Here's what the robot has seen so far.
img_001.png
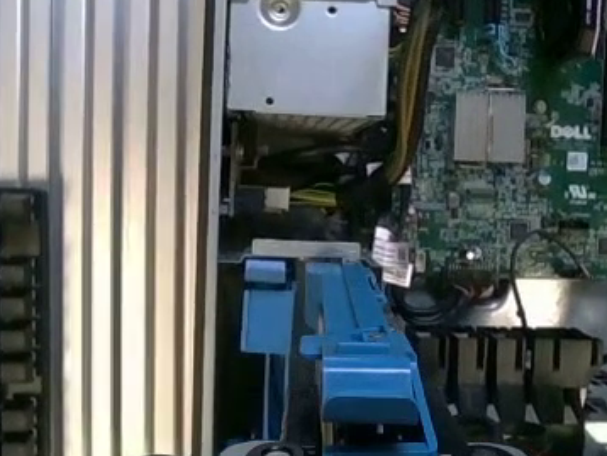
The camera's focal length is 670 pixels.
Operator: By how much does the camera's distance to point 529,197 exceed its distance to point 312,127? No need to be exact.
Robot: Depth difference is 4 inches.
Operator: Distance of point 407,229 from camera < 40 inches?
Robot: Yes.
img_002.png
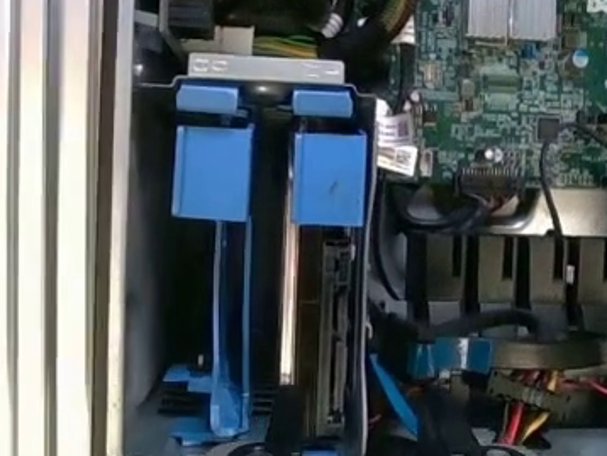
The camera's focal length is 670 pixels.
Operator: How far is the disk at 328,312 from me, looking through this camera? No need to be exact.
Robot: Its depth is about 8 inches.
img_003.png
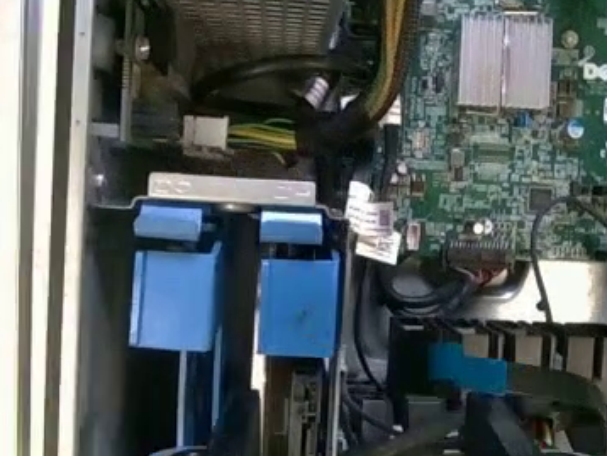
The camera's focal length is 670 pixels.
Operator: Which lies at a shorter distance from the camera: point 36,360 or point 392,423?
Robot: Point 392,423 is the nearer one.
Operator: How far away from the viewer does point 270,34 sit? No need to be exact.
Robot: Looks like 9 inches.
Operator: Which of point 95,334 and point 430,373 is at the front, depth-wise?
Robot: Point 95,334 is closest.
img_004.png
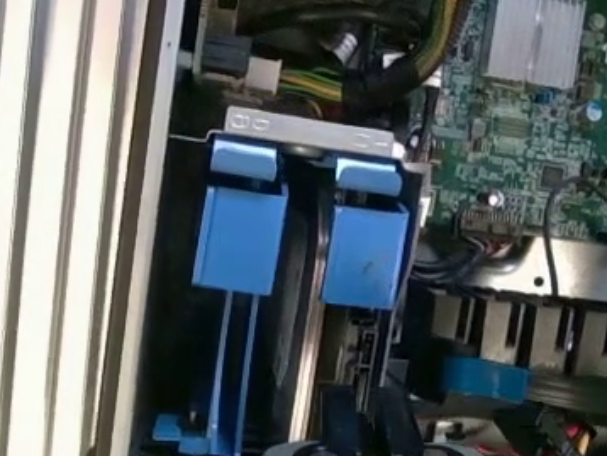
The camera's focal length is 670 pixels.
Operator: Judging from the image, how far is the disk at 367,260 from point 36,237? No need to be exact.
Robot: About 8 inches.
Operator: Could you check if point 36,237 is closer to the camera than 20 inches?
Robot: Yes.
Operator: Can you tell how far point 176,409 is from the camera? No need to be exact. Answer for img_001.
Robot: It's 17 inches away.
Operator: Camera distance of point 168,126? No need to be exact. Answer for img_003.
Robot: Looks like 8 inches.
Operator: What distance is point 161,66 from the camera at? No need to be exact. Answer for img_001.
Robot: Roughly 17 inches from the viewpoint.
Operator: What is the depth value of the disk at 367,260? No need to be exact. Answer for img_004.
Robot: It's about 7 inches away.
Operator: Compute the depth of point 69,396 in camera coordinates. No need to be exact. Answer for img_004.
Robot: 13 inches, roughly.
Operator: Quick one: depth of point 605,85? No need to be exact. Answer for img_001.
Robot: Its depth is about 16 inches.
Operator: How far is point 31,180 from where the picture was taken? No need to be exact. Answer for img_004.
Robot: Depth: 13 inches.
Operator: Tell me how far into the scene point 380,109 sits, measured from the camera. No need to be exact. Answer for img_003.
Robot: The depth is 10 inches.
